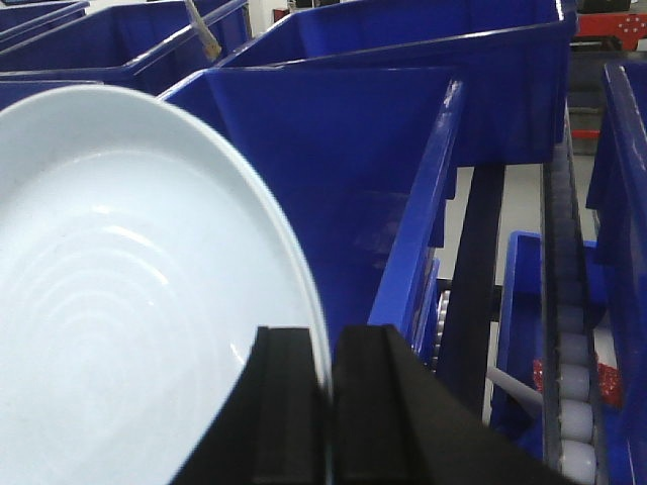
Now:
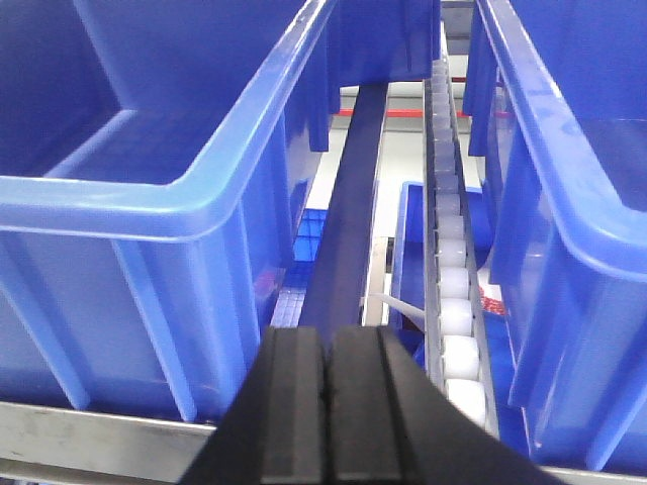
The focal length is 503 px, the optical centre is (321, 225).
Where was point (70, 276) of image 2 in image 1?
hidden
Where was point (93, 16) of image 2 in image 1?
[229, 107]
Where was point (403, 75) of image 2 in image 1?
[522, 156]
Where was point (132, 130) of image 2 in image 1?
hidden
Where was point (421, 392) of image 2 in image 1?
on the gripper
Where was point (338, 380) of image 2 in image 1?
on the gripper
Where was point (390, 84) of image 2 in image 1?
[508, 163]
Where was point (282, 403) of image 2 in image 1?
on the gripper
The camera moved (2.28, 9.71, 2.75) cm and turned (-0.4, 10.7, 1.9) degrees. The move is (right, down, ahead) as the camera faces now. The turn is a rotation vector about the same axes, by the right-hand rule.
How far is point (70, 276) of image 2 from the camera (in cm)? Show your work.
Same point in image 1: hidden, so can't triangulate
Depth by eye: about 23.6 cm
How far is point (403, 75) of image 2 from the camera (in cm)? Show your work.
Same point in image 1: (522, 156)
Lens distortion: small
Without the rotation = (522, 156) rotated by (0.4, -10.7, -1.9) degrees = (417, 151)
Shift in y = 151 - 75 = 76 px
Pixels from centre = 151 - 225 = -74 px
Depth = (focal length * move down - pixels from centre * move ahead) / shift = (503 * 9.71 - (-74) * 2.75) / 76 = (4884.13 - (-203.5)) / 76 = 5087.63 / 76 = 66.9 cm
